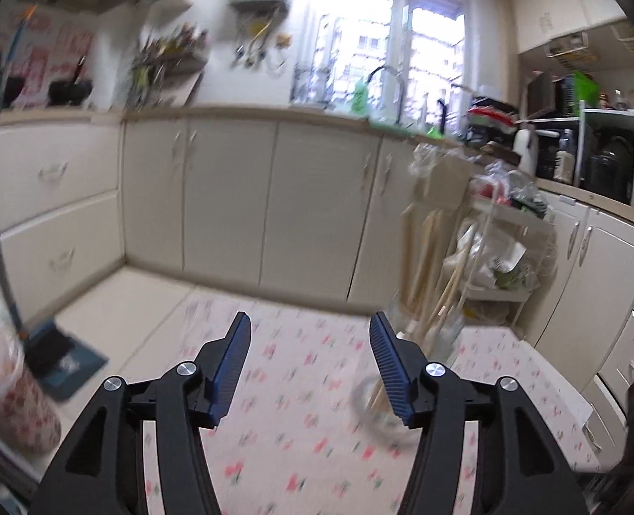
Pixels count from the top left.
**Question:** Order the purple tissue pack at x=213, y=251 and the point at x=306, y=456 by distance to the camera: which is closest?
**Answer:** I can't find the purple tissue pack in this picture.

**Question:** Find a jar. Give the pixel, then the depth in centimetres.
**Answer:** x=379, y=405, 22.5 centimeters

